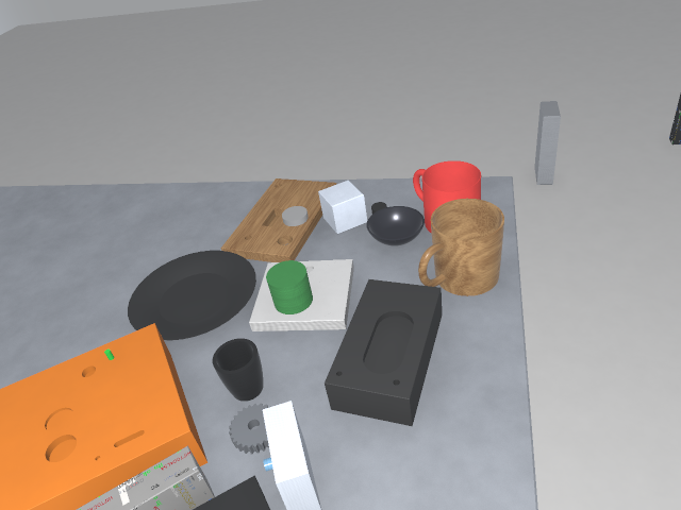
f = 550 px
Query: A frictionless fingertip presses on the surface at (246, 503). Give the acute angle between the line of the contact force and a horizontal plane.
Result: 90 degrees.
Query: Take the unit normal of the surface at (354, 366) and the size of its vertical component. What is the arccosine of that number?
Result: 0 degrees.
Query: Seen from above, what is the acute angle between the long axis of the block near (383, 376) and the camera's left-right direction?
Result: 71 degrees.
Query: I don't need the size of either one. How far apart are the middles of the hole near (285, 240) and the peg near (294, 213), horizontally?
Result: 0.053 m.
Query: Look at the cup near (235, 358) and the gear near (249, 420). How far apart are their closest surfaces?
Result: 0.012 m.
